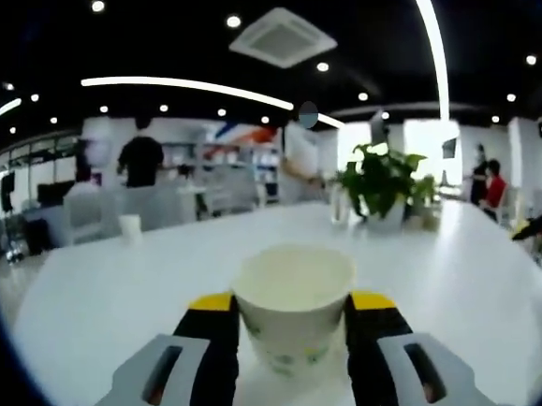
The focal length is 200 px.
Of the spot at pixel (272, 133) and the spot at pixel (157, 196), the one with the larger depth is the spot at pixel (272, 133).
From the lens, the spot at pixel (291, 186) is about 140 centimetres away.
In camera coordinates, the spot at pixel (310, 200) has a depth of 136 centimetres.
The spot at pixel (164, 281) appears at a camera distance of 34 centimetres.
